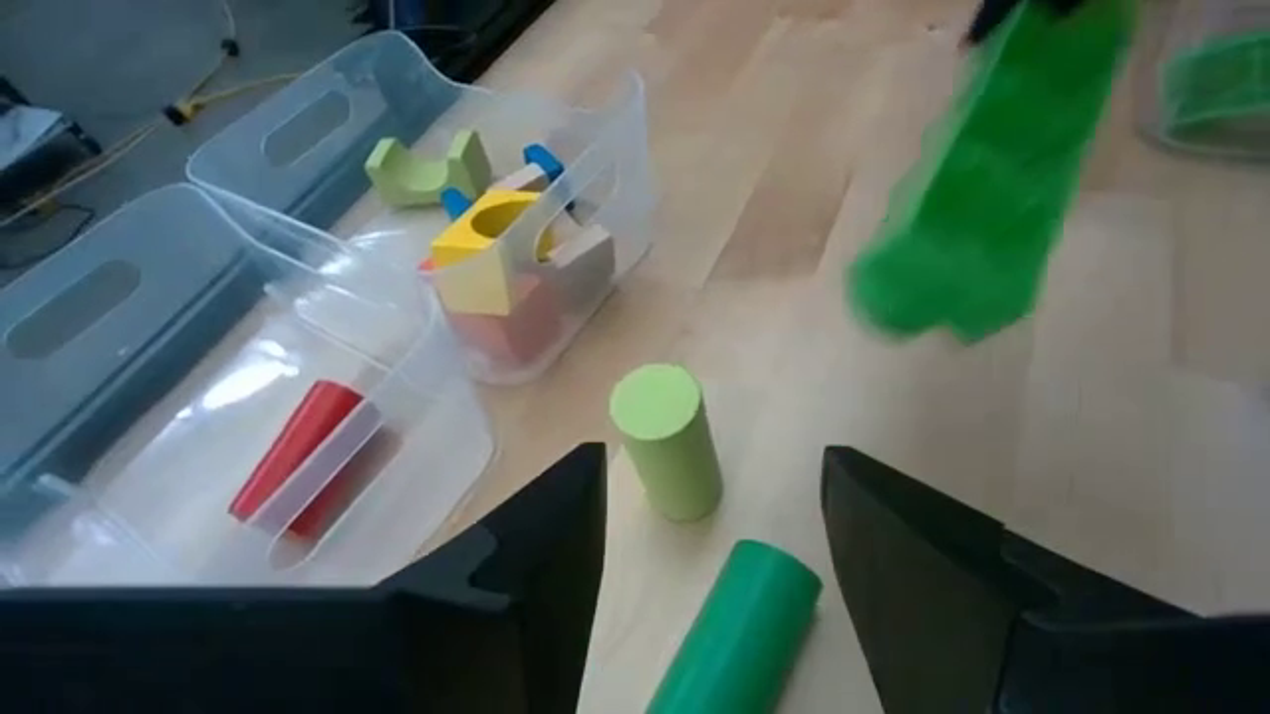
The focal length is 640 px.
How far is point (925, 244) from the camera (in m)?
0.143
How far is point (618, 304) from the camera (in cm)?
31.3
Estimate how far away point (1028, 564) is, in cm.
6.5
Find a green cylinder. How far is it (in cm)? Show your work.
Position in the image: (737, 625)
Opposite edges: (695, 621), (790, 669)
Span in pixels = sqrt((790 - 695)**2 + (669 - 621)**2) = 106 px
Actual span ~ 3.1 cm
Depth = focal length * actual span / span in pixels = 640 * 3.1 / 106 = 18.7 cm
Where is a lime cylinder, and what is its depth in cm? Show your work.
Position in the image: (663, 441)
Opposite edges: (628, 452), (709, 434)
Span in pixels = sqrt((709 - 628)**2 + (452 - 434)**2) = 83 px
Actual span ~ 2.6 cm
Depth = focal length * actual span / span in pixels = 640 * 2.6 / 83 = 20.0 cm
